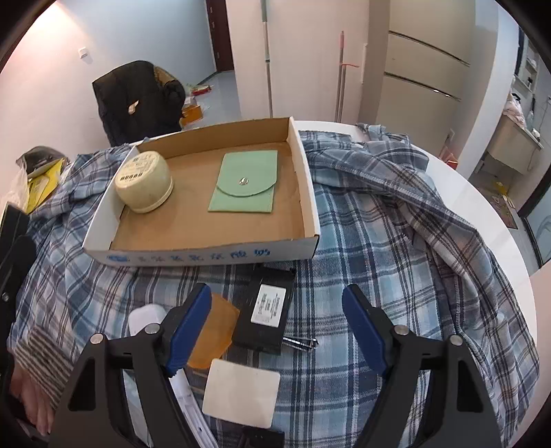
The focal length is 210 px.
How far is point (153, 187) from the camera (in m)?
0.21
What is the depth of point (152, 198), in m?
0.22
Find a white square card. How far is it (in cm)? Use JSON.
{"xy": [241, 392], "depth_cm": 10.9}
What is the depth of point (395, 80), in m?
0.76
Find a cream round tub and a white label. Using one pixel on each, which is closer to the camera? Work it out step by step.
Cream round tub: pixel (144, 180), depth ≈ 19.8 cm
White label: pixel (267, 310), depth ≈ 14.0 cm
Depths: 14.0 < 19.8
Answer: white label
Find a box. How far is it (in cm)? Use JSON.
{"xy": [310, 192], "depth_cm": 17.6}
